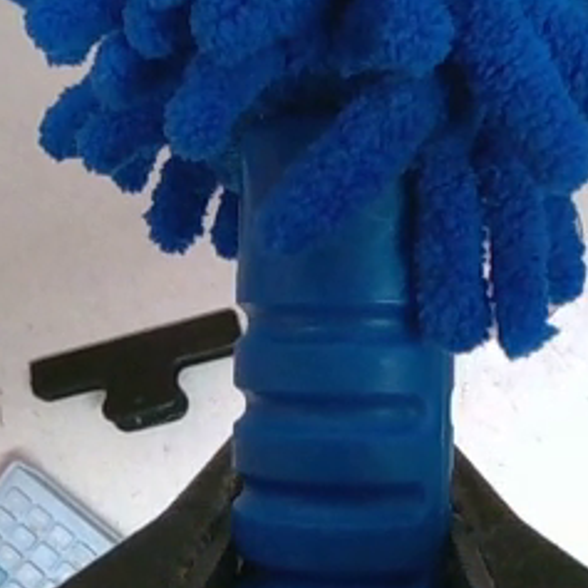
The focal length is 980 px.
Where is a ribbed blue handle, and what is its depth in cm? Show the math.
Position in the image: (341, 435)
Endpoints: (234, 527), (445, 531)
Apparent span = sqrt((445 - 234)**2 + (531 - 527)**2) = 211 px
Physical span ~ 2.4 cm
Distance from the camera = focal length * physical span / apparent span = 980 * 2.4 / 211 = 11.1 cm
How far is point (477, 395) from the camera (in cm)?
46.0
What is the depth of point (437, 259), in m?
0.10
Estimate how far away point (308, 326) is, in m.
0.11
